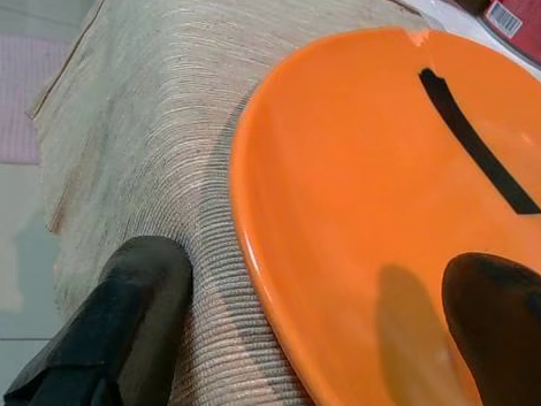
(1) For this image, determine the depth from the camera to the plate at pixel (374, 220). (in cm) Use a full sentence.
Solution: In camera coordinates, the plate at pixel (374, 220) has a depth of 13.7 cm.
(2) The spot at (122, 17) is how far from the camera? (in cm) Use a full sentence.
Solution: From the viewpoint of this photo, the spot at (122, 17) is 21.7 cm away.
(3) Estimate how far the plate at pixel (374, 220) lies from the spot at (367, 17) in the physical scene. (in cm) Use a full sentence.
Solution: Taking depth into account, the spot at (367, 17) and the plate at pixel (374, 220) are 16.8 cm apart.
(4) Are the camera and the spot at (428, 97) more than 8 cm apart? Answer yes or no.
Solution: yes
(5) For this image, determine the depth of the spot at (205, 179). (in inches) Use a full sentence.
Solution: Measured from the camera, the spot at (205, 179) is 4.7 in away.
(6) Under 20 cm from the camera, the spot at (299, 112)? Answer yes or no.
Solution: yes
